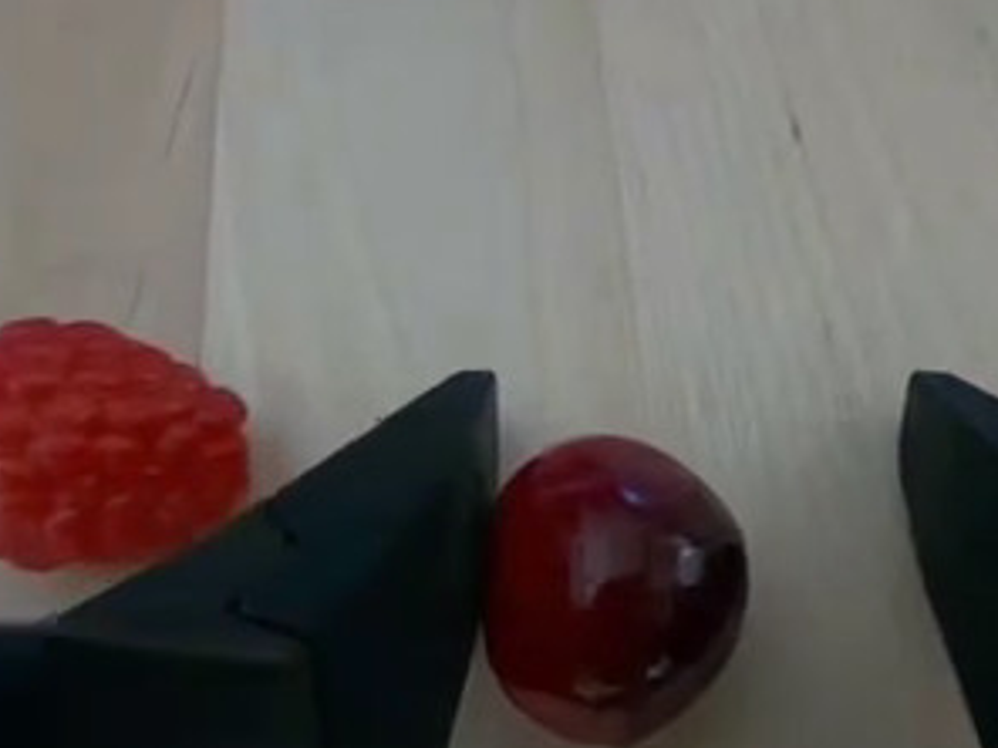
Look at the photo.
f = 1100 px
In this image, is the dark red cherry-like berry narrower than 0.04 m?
yes
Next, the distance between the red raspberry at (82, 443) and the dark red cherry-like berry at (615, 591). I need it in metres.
approx. 0.045 m
